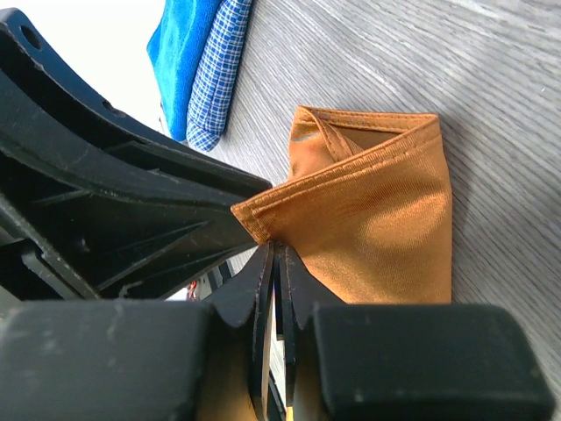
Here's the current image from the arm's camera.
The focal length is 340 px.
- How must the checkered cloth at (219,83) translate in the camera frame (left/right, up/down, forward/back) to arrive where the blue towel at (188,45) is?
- Left by 24 mm, up by 30 mm, back by 5 mm
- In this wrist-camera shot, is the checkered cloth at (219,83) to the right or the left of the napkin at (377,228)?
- Left
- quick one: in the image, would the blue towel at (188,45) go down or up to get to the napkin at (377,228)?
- Down
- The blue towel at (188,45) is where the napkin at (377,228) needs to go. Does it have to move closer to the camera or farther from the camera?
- Farther
